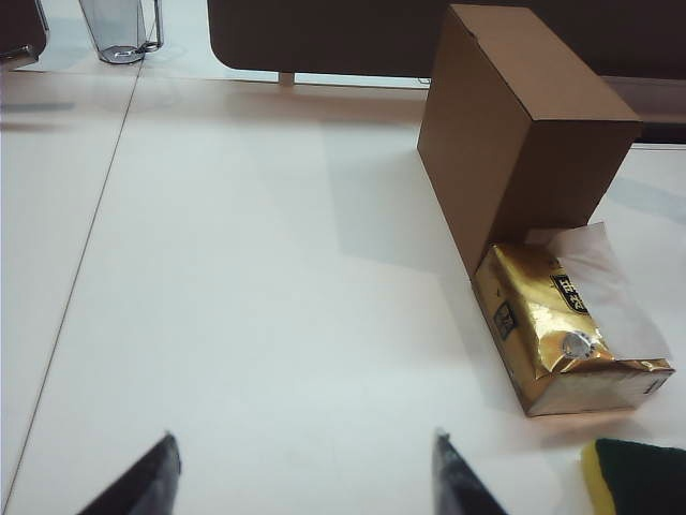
Question: Depth of the sponge seen at (643, 476) from the viewer? Use a full sentence.
Answer: In camera coordinates, the sponge seen at (643, 476) has a depth of 32.3 centimeters.

Question: What's the length of the vector from the cardboard box seen at (515, 119) to the sponge seen at (643, 476)? Use a full sentence.
Answer: The vector from the cardboard box seen at (515, 119) to the sponge seen at (643, 476) has a length of 26.7 centimeters.

Question: What is the depth value of the tissue pack seen at (557, 334)? Use a full sentence.
Answer: In this image, the depth of the tissue pack seen at (557, 334) is roughly 36.1 centimeters.

Question: Hey, which is nearer the camera, the spot at pixel (73, 426) or the spot at pixel (61, 323)? Use a full sentence.
Answer: Of the spot at pixel (73, 426) and the spot at pixel (61, 323), the shallower in depth is the spot at pixel (73, 426).

